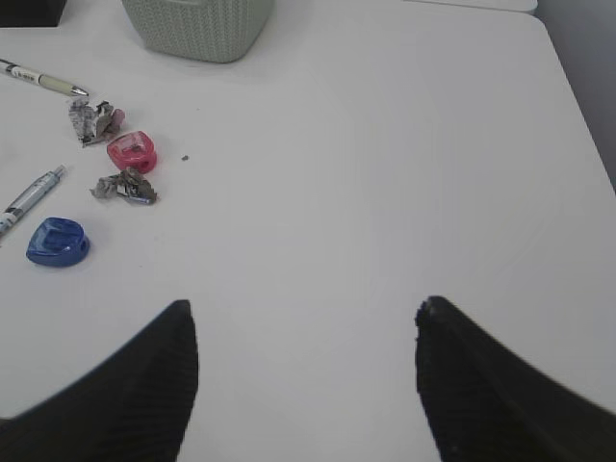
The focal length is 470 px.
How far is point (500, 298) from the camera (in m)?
0.380
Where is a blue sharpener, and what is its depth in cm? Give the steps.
Position in the image: (58, 241)
Opposite edges: (55, 268), (63, 218)
Size in the image = sqrt((63 - 55)^2 + (268 - 218)^2) = 51 px
True size: about 3.9 cm
Distance from the camera = focal length * true size / size in the image = 470 * 3.9 / 51 = 35.9 cm
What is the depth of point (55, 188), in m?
0.416
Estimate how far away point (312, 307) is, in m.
0.364
